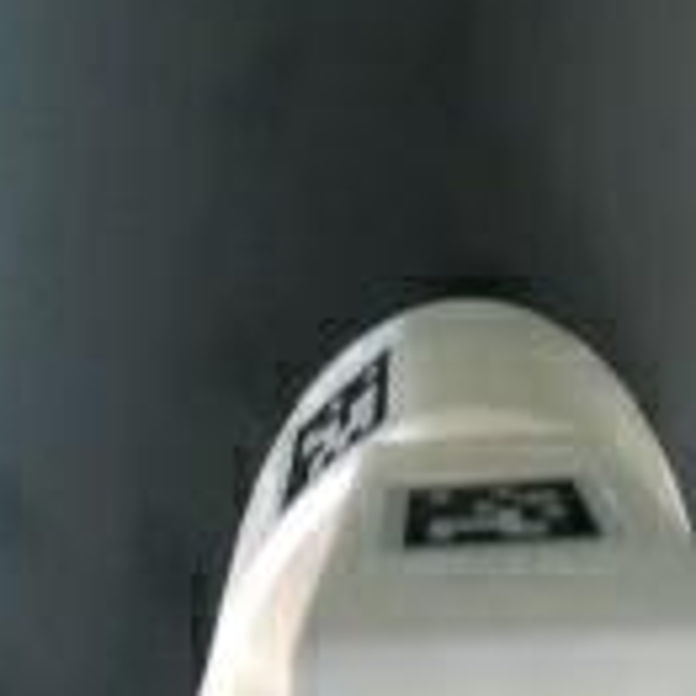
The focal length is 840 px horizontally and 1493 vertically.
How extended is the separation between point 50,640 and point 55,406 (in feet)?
0.09

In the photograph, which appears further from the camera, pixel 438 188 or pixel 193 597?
pixel 193 597

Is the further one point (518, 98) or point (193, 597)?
point (193, 597)

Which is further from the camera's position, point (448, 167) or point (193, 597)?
point (193, 597)

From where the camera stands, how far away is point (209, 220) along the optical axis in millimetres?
156

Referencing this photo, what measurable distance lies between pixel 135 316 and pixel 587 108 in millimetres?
85

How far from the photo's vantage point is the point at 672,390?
6.08 inches

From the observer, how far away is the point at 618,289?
0.497 feet

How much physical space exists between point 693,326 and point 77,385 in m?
0.12

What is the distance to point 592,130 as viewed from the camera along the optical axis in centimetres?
14.6

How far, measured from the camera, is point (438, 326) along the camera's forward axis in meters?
0.15

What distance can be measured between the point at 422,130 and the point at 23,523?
0.289ft

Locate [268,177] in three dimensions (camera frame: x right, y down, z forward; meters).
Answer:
(-0.014, -0.017, 0.154)

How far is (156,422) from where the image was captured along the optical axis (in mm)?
165

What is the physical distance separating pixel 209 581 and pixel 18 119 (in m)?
0.06

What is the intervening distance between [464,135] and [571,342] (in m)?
0.03

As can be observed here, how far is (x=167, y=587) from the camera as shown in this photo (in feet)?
0.56

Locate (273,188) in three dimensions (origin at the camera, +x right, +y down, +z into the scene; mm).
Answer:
(-13, -16, 154)

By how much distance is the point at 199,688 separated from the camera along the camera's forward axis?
0.574ft

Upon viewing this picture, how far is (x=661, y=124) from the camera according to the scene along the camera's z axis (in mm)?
145

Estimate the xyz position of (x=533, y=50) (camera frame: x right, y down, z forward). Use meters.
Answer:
(0.033, -0.030, 0.145)
